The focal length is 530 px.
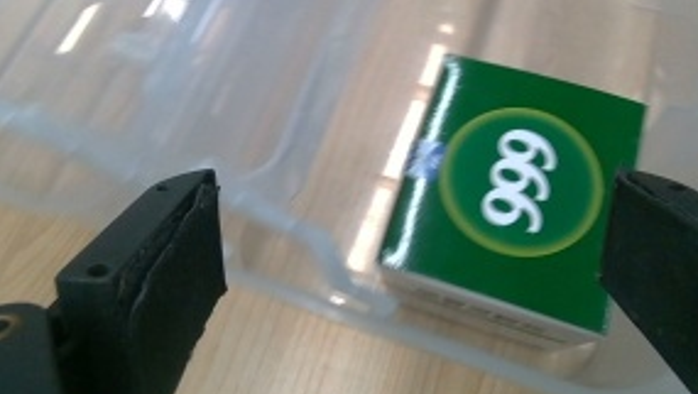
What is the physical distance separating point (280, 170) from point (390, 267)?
0.378 ft

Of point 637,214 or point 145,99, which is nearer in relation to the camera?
point 637,214

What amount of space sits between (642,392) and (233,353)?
0.592ft

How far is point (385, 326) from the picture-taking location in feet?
0.81

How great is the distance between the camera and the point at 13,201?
0.973 ft

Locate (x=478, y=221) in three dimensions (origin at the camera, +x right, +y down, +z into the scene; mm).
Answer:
(45, 8, 185)

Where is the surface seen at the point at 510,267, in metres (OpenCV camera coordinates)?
(0.055, 0.024, 0.180)

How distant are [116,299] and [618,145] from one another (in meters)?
0.18

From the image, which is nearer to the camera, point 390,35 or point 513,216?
point 513,216

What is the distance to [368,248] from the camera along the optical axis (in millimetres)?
261

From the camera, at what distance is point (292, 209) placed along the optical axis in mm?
274

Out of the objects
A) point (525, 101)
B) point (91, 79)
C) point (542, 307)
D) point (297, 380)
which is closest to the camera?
point (542, 307)

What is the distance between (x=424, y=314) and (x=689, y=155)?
152 mm

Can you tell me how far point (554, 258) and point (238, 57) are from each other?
0.21 meters

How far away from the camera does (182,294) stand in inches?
3.33

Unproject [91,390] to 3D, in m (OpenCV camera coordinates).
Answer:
(-0.034, 0.026, 0.072)

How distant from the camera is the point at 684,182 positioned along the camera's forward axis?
0.825 ft

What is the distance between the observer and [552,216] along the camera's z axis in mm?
182

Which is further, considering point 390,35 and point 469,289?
point 390,35

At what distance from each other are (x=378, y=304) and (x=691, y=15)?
230 mm

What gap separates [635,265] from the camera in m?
0.09

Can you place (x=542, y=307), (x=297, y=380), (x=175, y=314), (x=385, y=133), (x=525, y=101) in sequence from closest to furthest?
(x=175, y=314), (x=542, y=307), (x=525, y=101), (x=297, y=380), (x=385, y=133)

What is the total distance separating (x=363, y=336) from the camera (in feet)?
0.81
